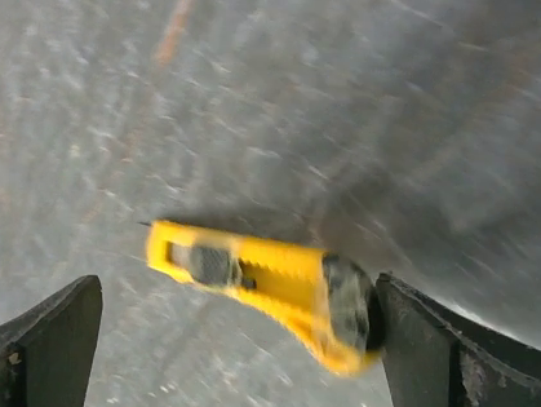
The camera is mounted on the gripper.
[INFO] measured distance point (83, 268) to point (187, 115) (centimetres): 12.7
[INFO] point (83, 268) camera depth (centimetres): 27.7
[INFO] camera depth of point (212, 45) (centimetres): 18.7
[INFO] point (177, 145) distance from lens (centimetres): 20.9
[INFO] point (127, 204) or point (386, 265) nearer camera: point (386, 265)
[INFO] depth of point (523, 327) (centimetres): 14.1
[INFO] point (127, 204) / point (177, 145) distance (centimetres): 5.0
